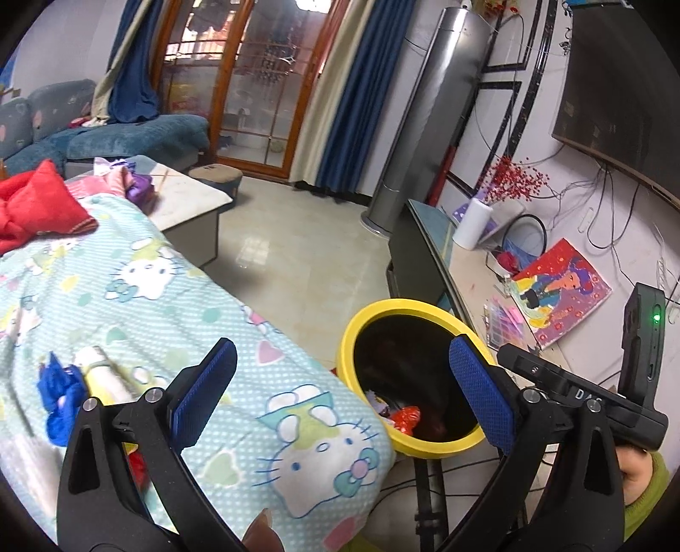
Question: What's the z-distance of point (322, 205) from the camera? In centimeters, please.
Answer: 195.8

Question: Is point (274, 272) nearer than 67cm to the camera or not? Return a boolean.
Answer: False

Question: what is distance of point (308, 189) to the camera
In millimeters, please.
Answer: 2114

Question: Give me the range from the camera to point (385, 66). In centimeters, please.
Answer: 143.2

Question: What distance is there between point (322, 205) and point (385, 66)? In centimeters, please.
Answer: 118.5

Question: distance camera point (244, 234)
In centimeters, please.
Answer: 136.7

